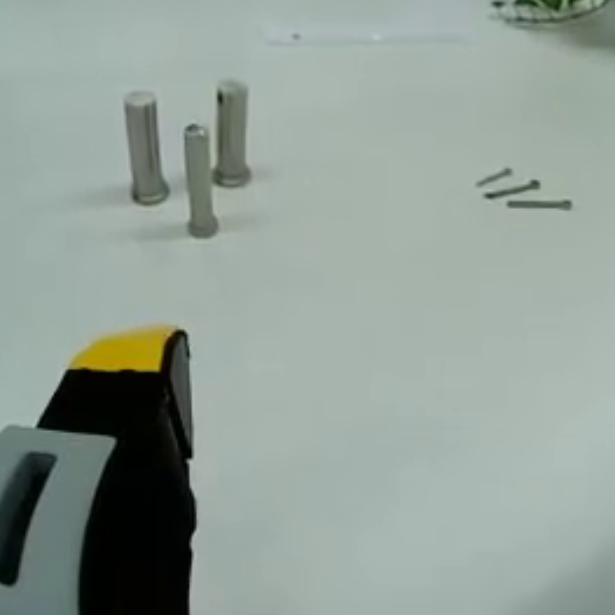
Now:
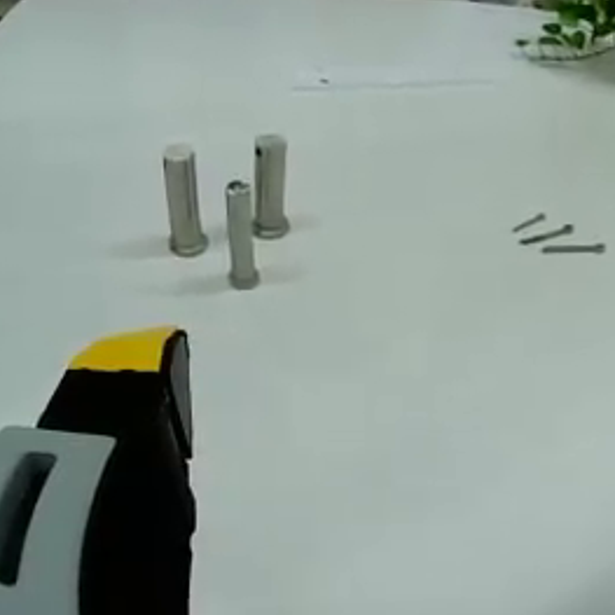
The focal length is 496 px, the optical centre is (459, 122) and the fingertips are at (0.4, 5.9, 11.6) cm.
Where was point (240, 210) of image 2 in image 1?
[198, 155]
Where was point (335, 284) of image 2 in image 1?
[296, 233]
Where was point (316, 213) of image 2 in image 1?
[280, 163]
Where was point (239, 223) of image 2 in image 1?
[198, 169]
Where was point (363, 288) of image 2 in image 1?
[324, 238]
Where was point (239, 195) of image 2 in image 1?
[196, 138]
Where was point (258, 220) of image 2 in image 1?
[219, 169]
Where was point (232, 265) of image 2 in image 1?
[191, 213]
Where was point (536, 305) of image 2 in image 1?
[504, 265]
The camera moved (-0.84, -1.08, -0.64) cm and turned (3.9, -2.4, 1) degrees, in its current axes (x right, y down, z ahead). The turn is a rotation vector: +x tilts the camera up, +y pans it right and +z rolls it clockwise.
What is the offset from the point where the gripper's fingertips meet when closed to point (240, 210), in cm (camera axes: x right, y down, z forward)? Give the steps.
Match in image 1: (198, 155)
Lens distortion: too large to triangulate
Estimated depth ≈ 23.4 cm
Right of the camera ≈ -11.2 cm
Down from the camera ≈ 4.5 cm
From the fingertips = (right, down, depth) - fingertips = (-11.2, 4.5, 23.4) - (0.4, 5.9, 11.6) = (-11.6, -1.4, 11.8) cm
Between the fingers? no
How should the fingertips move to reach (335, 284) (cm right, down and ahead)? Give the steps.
Match in image 1: (296, 233)
Lens distortion: too large to triangulate
Estimated depth ≈ 27.1 cm
Right of the camera ≈ -7.2 cm
Down from the camera ≈ 9.4 cm
From the fingertips = (right, down, depth) - fingertips = (-7.2, 9.4, 27.1) - (0.4, 5.9, 11.6) = (-7.6, 3.5, 15.5) cm
Between the fingers? no
